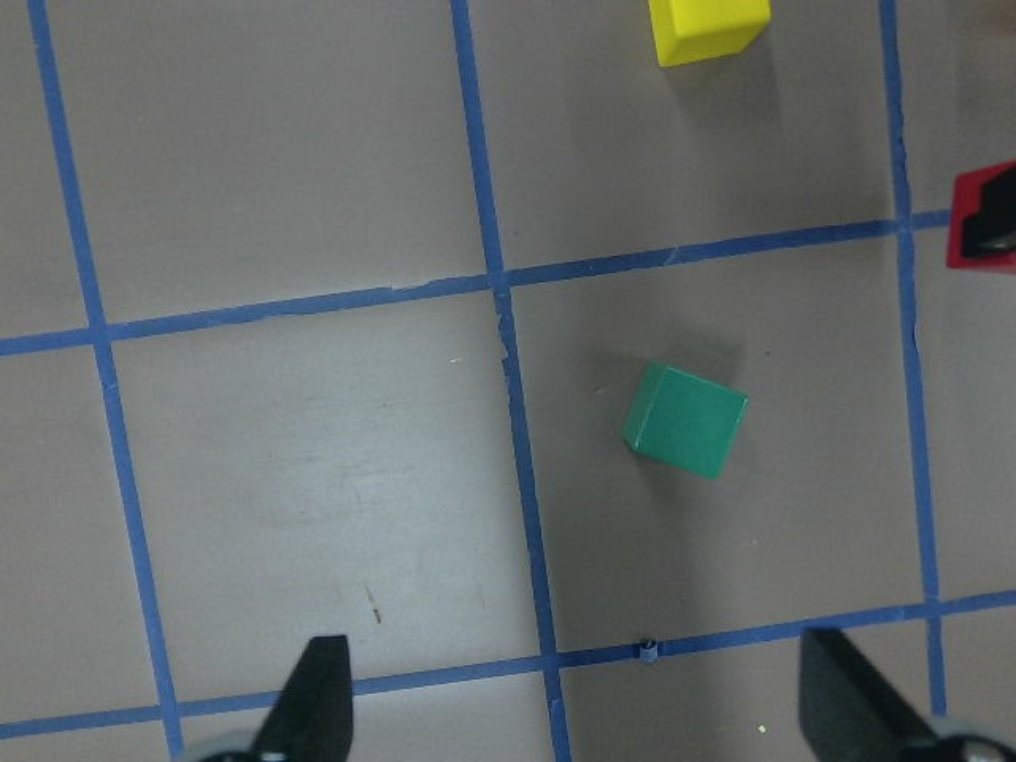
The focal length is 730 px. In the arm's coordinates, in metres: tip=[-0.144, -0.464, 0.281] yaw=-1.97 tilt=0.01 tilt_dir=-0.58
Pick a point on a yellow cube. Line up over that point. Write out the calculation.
Yellow cube: pixel (692, 30)
Going straight down, the gripper lands at: (532, 433)
Gap right in the picture ≈ 0.082 m
Gap up in the picture ≈ 0.216 m
Picture right, in the arm's axes = (cos(yaw), sin(yaw)) = (cos(-1.97), sin(-1.97)) = (-0.389, -0.921)
Picture up, in the arm's axes = (-sin(yaw), cos(yaw)) = (0.921, -0.389)
Move = gap right × picture right + gap up × picture up = 0.082 × (-0.389, -0.921) + 0.216 × (0.921, -0.389) = (0.167, -0.160) m
Goal = tip + move = (-0.144, -0.464) + (0.167, -0.160) = (0.023, -0.624) m
Length of the move = √(0.167² + (-0.160)²) = 0.231 m
Lined up already (within 0.02 m)? 0.231 ≥ 0.02, so no
